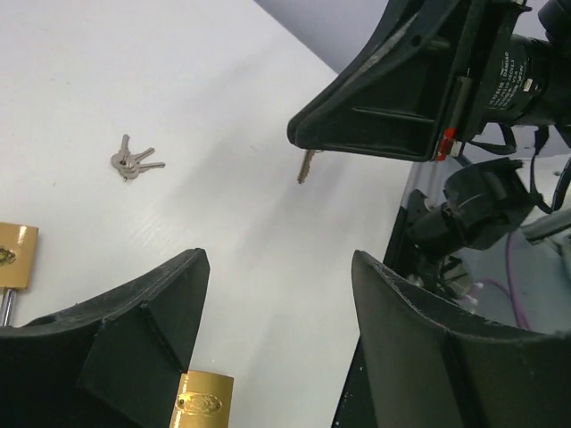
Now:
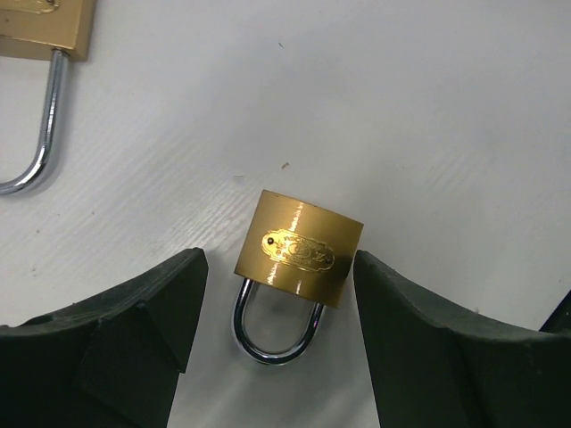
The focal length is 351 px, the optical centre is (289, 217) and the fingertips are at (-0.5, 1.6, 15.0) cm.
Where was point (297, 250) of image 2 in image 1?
[199, 403]
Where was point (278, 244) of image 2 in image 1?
[187, 402]
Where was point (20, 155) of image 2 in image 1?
out of view
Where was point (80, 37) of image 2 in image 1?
[28, 279]
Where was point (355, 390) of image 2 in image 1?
out of view
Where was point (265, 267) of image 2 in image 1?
[181, 420]
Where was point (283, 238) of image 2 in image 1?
[189, 397]
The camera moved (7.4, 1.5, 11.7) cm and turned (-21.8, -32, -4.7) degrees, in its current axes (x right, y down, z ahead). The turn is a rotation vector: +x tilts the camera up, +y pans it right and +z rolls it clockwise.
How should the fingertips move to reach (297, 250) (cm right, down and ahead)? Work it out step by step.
Match in image 1: (199, 403)
Lens distortion: small
With the camera's turn undone = (199, 403) rotated by (21.8, 32, 4.7) degrees = (393, 254)
Disparity in x = 393 - 297 = 96 px
Pixels from centre = 393 - 289 = 104 px
Depth = (focal length * move right - pixels from centre * move ahead) / disparity = (351 * 7.4 - 104 * 11.7) / 96 = (2597.4 - 1216.8) / 96 = 1380.6 / 96 = 14.4 cm
Right of the camera = (x - centre x) * depth / focal length = (297 - 289) * 14.4 / 351 = 0.3 cm
Down from the camera = (y - centre y) * depth / focal length = (250 - 217) * 14.4 / 351 = 1.4 cm
From the fingertips = (right, down, depth) - fingertips = (0.3, 1.4, 14.4) - (-0.5, 1.6, 15.0) = (0.8, -0.2, -0.6) cm
Would the fingertips close on that exact spot? yes
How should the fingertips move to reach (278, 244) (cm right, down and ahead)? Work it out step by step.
Match in image 1: (187, 402)
Lens distortion: small
With the camera's turn undone = (187, 402) rotated by (21.8, 32, 4.7) degrees = (383, 251)
Disparity in x = 383 - 278 = 105 px
Pixels from centre = 383 - 289 = 94 px
Depth = (focal length * move right - pixels from centre * move ahead) / disparity = (351 * 7.4 - 94 * 11.7) / 105 = (2597.4 - 1099.8) / 105 = 1497.6 / 105 = 14.3 cm
Right of the camera = (x - centre x) * depth / focal length = (278 - 289) * 14.3 / 351 = -0.4 cm
Down from the camera = (y - centre y) * depth / focal length = (244 - 217) * 14.3 / 351 = 1.1 cm
From the fingertips = (right, down, depth) - fingertips = (-0.4, 1.1, 14.3) - (-0.5, 1.6, 15.0) = (0.1, -0.5, -0.7) cm
Would the fingertips close on that exact spot? yes
